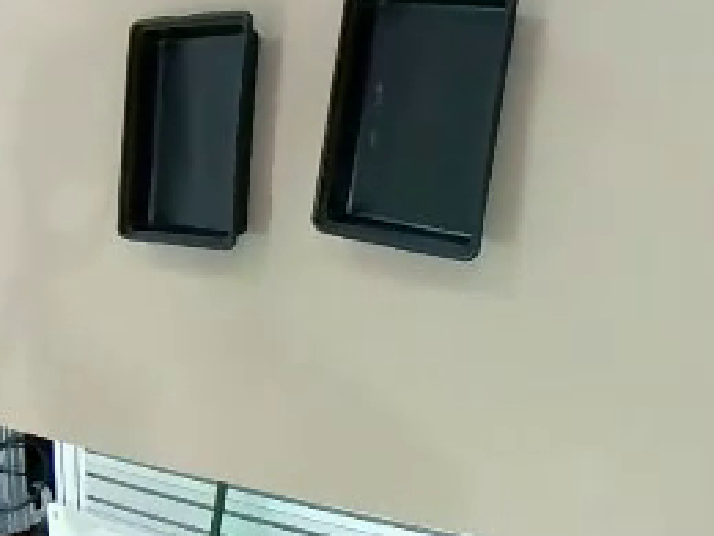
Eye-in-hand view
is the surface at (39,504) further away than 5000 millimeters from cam No.
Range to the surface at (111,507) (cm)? 113.4 centimeters, roughly.
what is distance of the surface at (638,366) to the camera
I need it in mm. Approximately 621 millimeters.
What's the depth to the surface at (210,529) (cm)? 102.3 centimeters.
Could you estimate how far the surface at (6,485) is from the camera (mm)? I'd say 2308 millimeters.
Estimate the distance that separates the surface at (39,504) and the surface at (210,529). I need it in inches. They're about 57.2 inches apart.
